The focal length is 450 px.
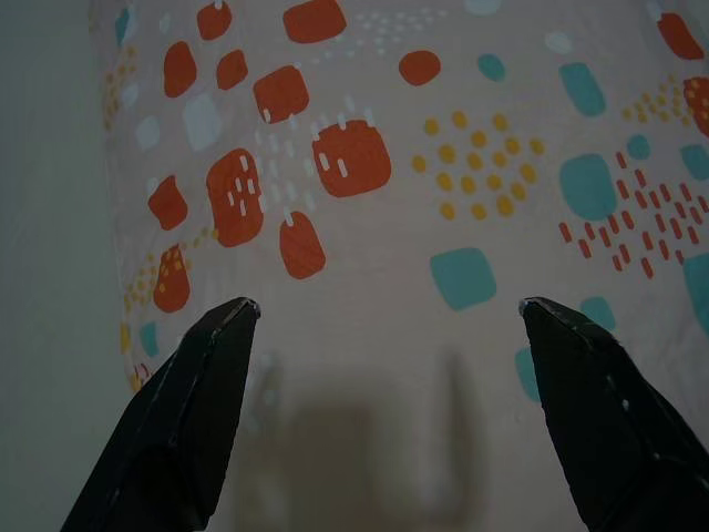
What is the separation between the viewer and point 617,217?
202mm

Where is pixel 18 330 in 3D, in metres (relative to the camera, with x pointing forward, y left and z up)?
(0.418, 0.316, -0.062)

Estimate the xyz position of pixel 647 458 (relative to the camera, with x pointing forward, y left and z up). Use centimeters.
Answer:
(6.5, -4.2, -2.8)

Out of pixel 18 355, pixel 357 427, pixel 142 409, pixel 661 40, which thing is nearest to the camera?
pixel 142 409

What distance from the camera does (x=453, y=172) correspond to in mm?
202

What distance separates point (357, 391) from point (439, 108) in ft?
0.437

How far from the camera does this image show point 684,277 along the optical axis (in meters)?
0.202

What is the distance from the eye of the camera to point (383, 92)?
0.211 meters

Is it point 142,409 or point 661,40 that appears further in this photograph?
point 661,40

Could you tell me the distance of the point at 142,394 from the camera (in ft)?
0.244

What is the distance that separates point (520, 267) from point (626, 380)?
0.406ft

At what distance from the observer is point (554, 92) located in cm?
21.1

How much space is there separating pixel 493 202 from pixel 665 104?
0.104m

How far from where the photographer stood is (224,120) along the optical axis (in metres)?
0.232

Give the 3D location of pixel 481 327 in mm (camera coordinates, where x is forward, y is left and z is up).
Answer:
(192, -52, -27)

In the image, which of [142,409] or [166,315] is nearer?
[142,409]

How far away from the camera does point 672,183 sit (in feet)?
0.685

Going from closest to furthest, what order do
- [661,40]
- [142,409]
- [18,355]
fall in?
[142,409], [661,40], [18,355]

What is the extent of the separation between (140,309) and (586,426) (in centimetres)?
23.2

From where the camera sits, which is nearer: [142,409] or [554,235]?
[142,409]

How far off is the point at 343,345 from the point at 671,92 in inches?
7.95

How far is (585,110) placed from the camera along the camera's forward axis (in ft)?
0.688

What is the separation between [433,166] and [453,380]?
9.4 cm
